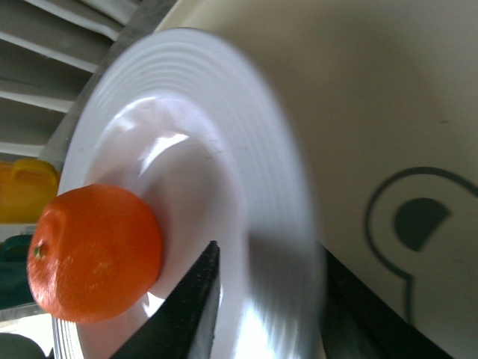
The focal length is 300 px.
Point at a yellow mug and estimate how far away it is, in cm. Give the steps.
Location: (28, 179)
Edges: (29, 158), (29, 222)
Size in the image = 222 - 158 = 64 px
Real size ≈ 7.0 cm
Depth = focal length * real size / size in the image = 300 * 7.0 / 64 = 32.8 cm
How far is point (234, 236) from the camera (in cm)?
13.4
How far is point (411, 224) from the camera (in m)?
0.089
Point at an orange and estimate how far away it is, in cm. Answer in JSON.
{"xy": [97, 244], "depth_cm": 14.1}
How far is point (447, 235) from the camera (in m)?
0.083
